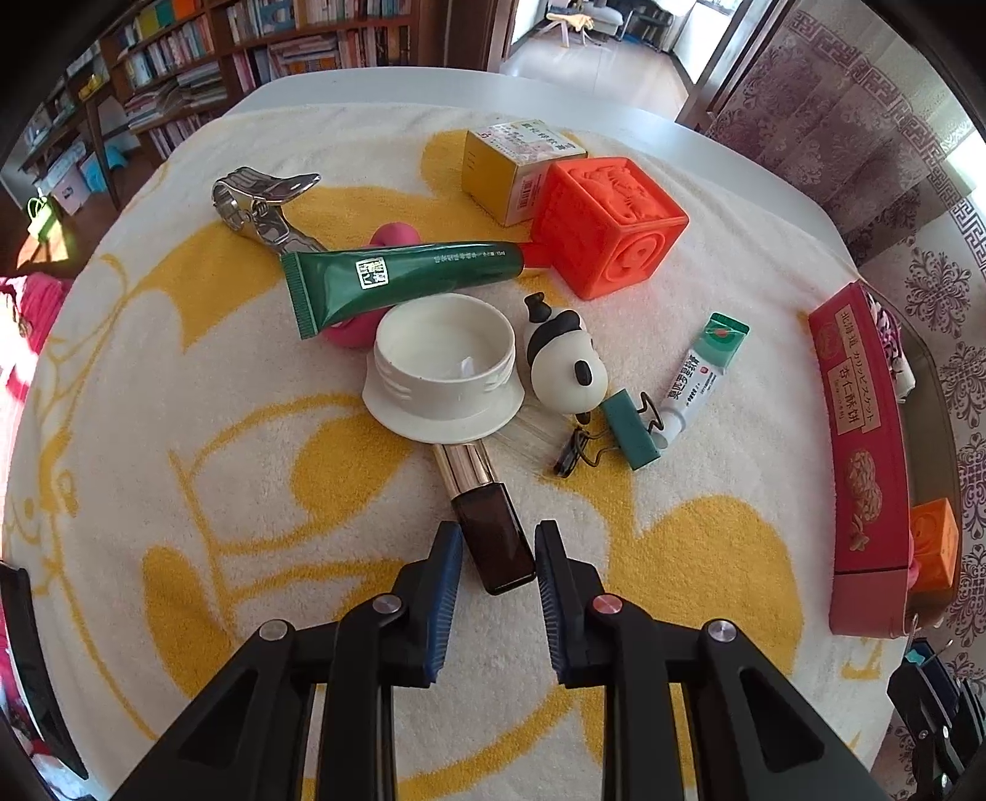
Operator: Quick check: is the white lid less than 30 millimetres wide?
A) Yes
B) No
Robot: B
Operator: Should the brown bottle go down or up in the frame in order to reach the white lid?
A) down
B) up
Robot: B
